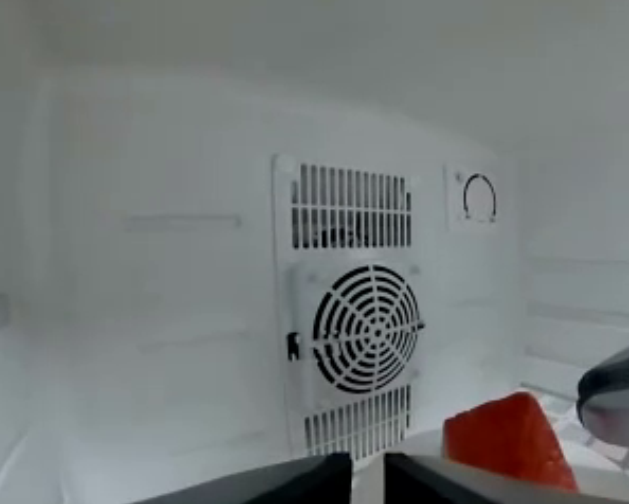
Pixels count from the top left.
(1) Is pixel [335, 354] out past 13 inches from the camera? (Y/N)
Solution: N.
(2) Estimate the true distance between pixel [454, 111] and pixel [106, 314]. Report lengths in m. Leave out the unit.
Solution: 0.230
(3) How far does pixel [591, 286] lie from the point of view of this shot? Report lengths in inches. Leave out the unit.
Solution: 7.9
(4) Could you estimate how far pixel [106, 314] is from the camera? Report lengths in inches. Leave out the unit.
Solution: 5.4
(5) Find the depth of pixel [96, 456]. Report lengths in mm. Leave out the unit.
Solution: 129
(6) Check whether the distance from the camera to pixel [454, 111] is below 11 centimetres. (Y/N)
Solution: N.
